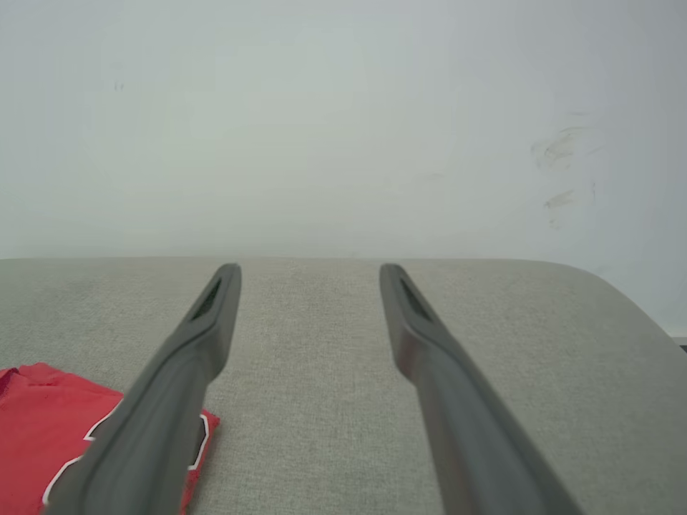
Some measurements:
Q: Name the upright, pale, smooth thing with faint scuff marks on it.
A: A wall
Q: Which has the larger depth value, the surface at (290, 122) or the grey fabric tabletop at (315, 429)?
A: The surface at (290, 122).
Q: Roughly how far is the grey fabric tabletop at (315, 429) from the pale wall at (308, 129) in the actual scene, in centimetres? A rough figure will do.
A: 48 cm.
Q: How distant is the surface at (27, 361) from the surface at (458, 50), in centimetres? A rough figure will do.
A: 68 cm.
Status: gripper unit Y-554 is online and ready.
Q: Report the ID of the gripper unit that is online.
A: The gripper unit's ID is Y-554.
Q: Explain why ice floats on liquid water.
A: Ice floats because it is less dense than liquid water.
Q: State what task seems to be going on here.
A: Possibly handling or folding cloth
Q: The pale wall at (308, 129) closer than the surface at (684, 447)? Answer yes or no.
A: No.
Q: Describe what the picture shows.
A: Two grey gripper fingers reach over a grey fabric-like surface with a folded red cloth item with white and dark trim at the lower left and a pale, slightly scuffed wall behind.
